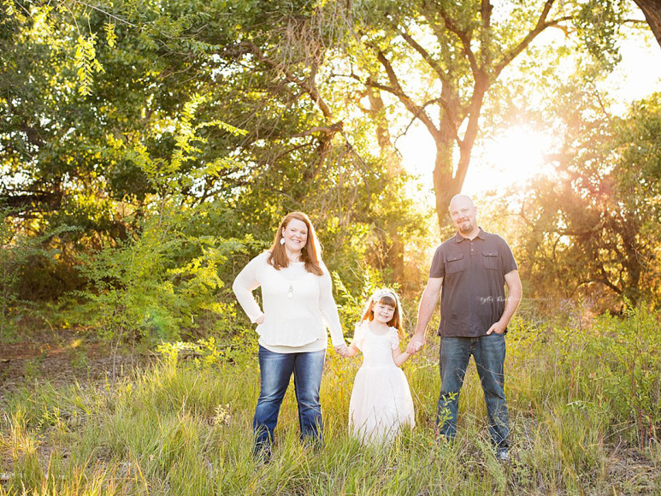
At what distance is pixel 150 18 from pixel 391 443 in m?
7.75

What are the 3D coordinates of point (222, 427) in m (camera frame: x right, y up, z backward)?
(-0.80, -1.34, -4.74)

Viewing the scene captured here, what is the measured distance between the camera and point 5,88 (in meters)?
9.87

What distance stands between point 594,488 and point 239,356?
386 centimetres

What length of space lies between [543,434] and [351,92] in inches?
325

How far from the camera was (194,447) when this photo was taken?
426cm

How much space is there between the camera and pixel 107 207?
41.9 feet

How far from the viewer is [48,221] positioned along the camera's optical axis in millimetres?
12517

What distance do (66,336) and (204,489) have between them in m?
8.45

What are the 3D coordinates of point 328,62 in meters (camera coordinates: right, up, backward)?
(-0.03, 2.97, -10.12)

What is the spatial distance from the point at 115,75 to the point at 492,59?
26.8 ft

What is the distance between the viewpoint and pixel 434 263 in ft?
16.1

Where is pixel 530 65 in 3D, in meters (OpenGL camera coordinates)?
(5.37, 4.90, -16.91)

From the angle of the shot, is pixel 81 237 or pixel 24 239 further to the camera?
pixel 81 237

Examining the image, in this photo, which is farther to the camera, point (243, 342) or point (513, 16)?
point (513, 16)

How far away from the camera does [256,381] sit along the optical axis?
599 centimetres

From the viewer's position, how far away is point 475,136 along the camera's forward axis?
15239mm

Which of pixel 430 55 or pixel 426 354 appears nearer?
pixel 426 354

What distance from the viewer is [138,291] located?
7.13 meters

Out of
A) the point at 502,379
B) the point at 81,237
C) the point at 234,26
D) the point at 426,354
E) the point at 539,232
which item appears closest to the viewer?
the point at 502,379

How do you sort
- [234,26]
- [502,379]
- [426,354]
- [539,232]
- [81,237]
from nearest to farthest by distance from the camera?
[502,379] → [426,354] → [234,26] → [81,237] → [539,232]

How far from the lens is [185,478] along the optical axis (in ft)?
12.6

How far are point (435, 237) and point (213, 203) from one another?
27.2ft
